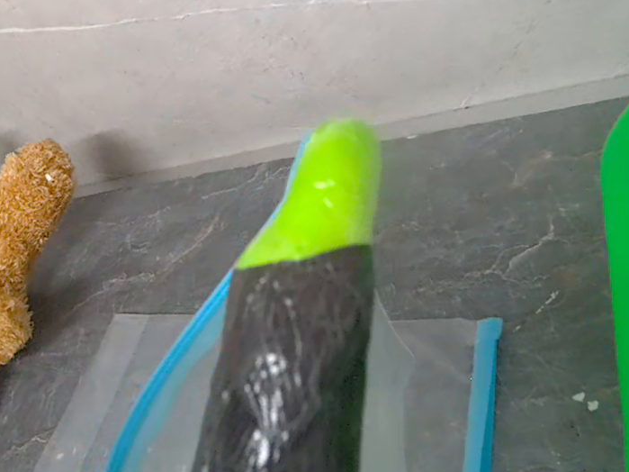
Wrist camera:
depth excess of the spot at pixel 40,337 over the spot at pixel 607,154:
25.7 cm
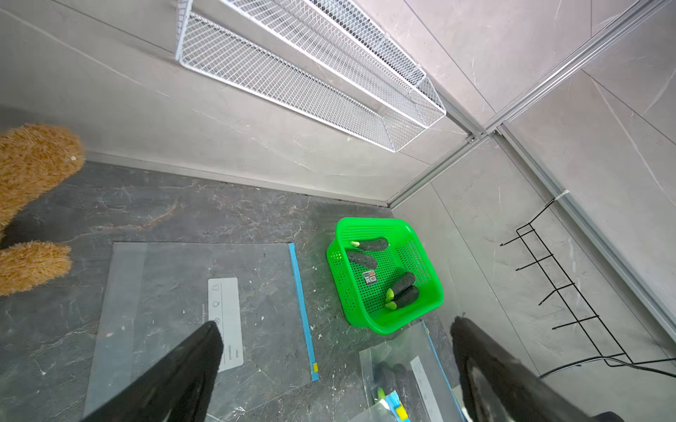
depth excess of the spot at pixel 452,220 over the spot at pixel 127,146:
43.0 cm
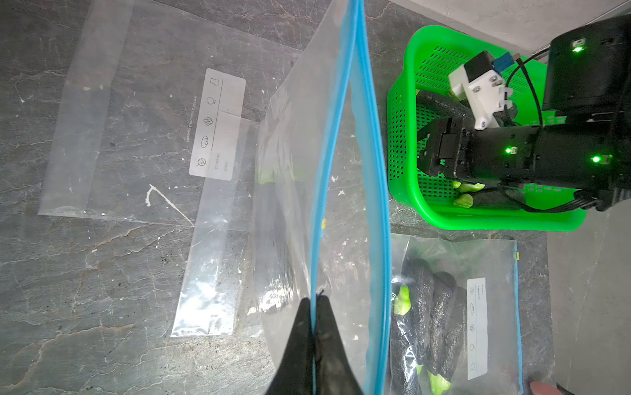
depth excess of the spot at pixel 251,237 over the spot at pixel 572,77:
11.4 cm
